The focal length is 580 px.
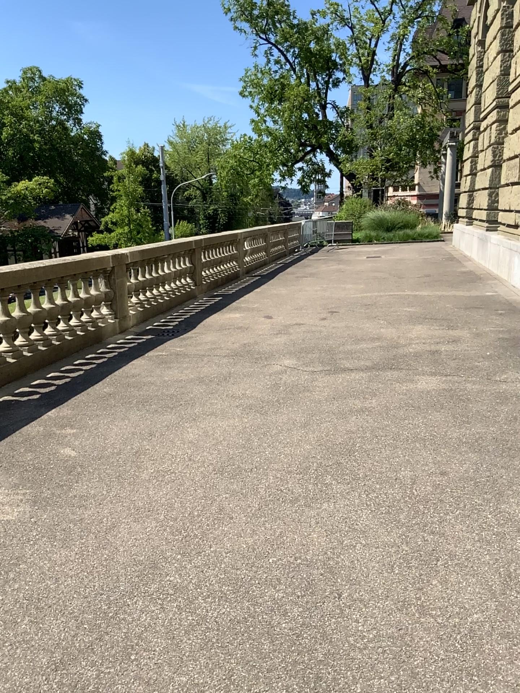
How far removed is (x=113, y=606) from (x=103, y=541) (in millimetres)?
489

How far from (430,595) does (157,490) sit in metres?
1.56

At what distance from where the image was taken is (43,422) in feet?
14.6

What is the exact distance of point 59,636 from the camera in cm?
210

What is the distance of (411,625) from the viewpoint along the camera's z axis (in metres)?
2.08

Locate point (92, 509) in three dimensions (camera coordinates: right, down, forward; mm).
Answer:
(-872, 889, 3012)

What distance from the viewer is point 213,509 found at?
116 inches

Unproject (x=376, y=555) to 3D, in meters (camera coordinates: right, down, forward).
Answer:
(0.51, 0.93, 2.49)

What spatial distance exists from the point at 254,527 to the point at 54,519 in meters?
1.04

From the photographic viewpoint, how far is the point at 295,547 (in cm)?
258

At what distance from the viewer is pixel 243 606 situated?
87.0 inches

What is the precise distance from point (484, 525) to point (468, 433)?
114cm

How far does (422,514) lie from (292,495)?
67 centimetres

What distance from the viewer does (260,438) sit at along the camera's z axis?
151 inches

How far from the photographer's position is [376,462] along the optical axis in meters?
3.40

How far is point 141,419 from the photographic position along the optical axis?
4312 mm

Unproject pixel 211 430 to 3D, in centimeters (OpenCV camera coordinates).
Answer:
(-33, 64, 400)
